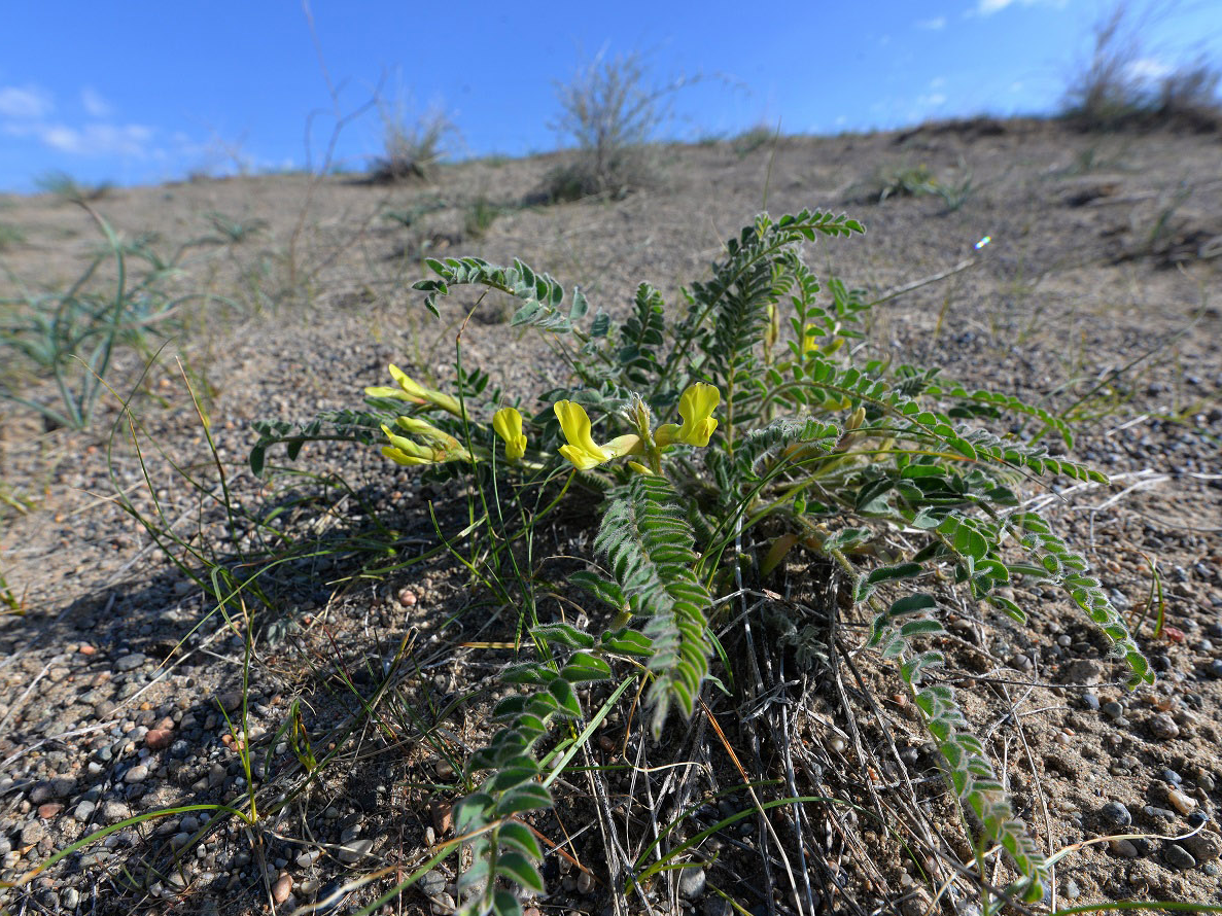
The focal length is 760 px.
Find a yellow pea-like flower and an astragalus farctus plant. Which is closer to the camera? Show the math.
Yellow pea-like flower: at (415, 392), depth ≈ 22.6 cm
Astragalus farctus plant: at (721, 521), depth ≈ 19.7 cm
Comparison: 19.7 < 22.6
Closer: astragalus farctus plant
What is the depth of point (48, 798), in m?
0.18
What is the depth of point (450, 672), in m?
0.20
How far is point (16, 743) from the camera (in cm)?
19.4
